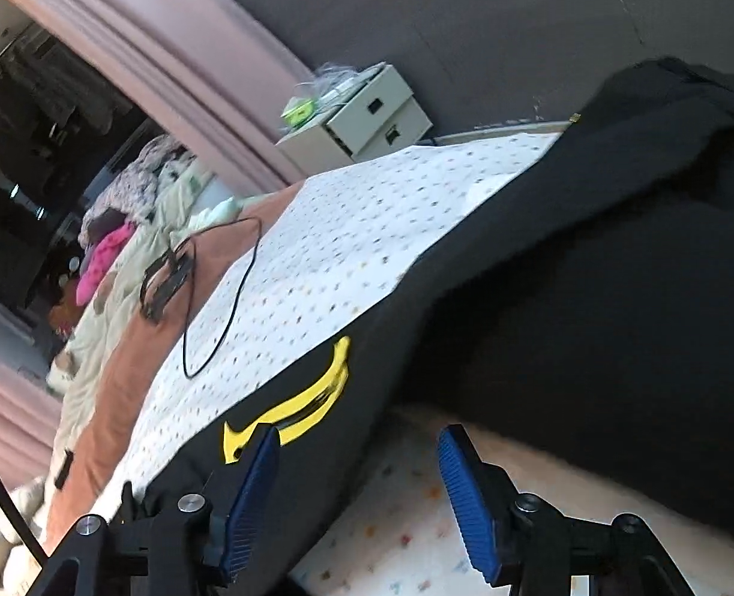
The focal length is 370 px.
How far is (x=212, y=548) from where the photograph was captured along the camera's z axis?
0.187 feet

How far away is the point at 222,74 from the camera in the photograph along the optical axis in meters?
1.189

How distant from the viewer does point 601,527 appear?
5.4cm

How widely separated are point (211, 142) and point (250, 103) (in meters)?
0.222

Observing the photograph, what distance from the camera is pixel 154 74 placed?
105.0 cm

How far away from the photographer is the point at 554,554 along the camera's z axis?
48mm

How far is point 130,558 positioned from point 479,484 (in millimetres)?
77

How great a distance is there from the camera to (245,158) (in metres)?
1.284

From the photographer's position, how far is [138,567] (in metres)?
0.051

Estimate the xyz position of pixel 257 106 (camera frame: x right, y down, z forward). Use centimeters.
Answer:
(-41.2, -74.7, 127.7)

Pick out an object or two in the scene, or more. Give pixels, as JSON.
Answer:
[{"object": "black sleeve", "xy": [364, 389]}, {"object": "yellow emblem", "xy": [298, 407]}]

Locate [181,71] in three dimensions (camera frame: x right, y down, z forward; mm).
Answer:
(-681, -873, 1103)

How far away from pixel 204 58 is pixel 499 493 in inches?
62.69

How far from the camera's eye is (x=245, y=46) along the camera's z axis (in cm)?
122.3
